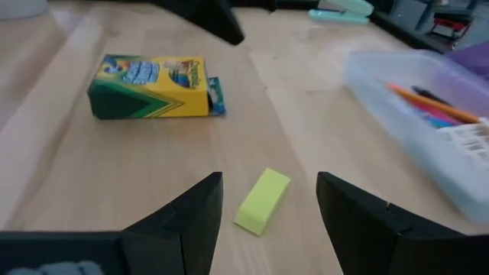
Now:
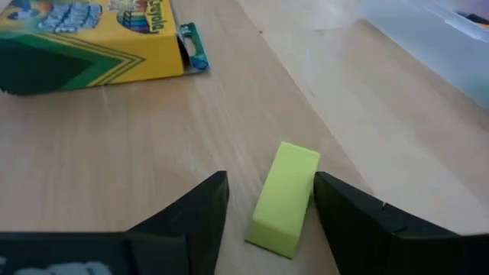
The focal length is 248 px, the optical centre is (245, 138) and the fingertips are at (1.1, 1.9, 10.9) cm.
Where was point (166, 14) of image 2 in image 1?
[201, 74]
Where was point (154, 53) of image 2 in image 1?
[190, 101]
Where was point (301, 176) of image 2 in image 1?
[275, 191]
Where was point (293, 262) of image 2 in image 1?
[260, 238]
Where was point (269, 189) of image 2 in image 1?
[253, 195]
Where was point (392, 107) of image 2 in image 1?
[348, 152]
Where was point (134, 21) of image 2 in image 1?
[179, 78]
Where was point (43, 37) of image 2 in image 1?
[124, 85]
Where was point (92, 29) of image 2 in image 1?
[154, 83]
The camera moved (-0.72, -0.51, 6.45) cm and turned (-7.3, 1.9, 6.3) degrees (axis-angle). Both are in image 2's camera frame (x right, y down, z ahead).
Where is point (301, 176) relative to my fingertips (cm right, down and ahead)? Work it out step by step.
Match in image 1: (275, 191)
Lens distortion: small
Without the rotation = (275, 191) rotated by (7.3, -1.9, -6.3) degrees = (270, 156)
Disparity in x = 270 - 301 = -31 px
Pixels from centre = 270 - 245 = 25 px
Depth = (focal length × move right - pixels from centre × move ahead) / disparity = (248 × (-0.72) - 25 × 6.45) / (-31) = (-178.56 - 161.25) / (-31) = -339.81 / (-31) = 11.0 cm
Right of the camera = (x - centre x) × depth / focal length = (301 - 245) × 11.0 / 248 = 2.5 cm
Down from the camera = (y - centre y) × depth / focal length = (176 - 138) × 11.0 / 248 = 1.7 cm
From the fingertips = (right, down, depth) - fingertips = (2.5, 1.7, 11.0) - (1.1, 1.9, 10.9) = (1.4, -0.2, 0.1) cm
Would closing now pinch that exact spot? yes
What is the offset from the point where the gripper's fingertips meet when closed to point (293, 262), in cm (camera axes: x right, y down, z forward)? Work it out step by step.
Match in image 1: (260, 238)
Lens distortion: small
Without the rotation = (260, 238) rotated by (7.3, -1.9, -6.3) degrees = (260, 201)
Disparity in y = 201 - 262 = -61 px
Pixels from centre = 201 - 138 = 63 px
Depth = (focal length × move down - pixels from centre × move ahead) / disparity = (248 × (-0.51) - 63 × 6.45) / (-61) = (-126.48 - 406.35) / (-61) = -532.83 / (-61) = 8.7 cm
Right of the camera = (x - centre x) × depth / focal length = (293 - 245) × 8.7 / 248 = 1.7 cm
Down from the camera = (y - centre y) × depth / focal length = (262 - 138) × 8.7 / 248 = 4.3 cm
From the fingertips = (right, down, depth) - fingertips = (1.7, 4.3, 8.7) - (1.1, 1.9, 10.9) = (0.6, 2.4, -2.2) cm
Would closing now pinch that exact spot? maybe
